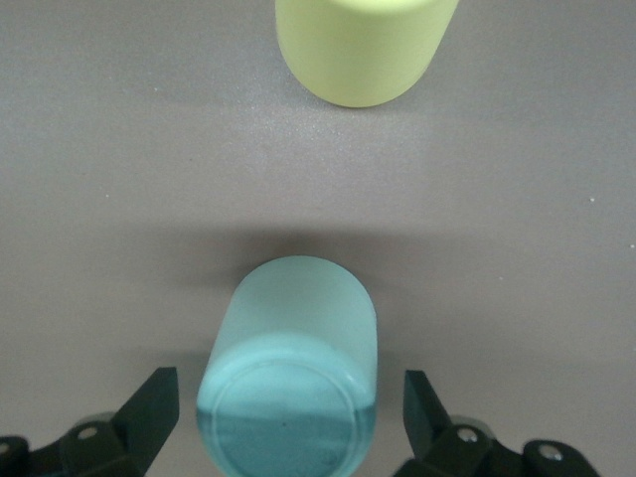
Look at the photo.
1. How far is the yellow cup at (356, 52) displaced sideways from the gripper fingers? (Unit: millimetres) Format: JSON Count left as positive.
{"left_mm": -23}
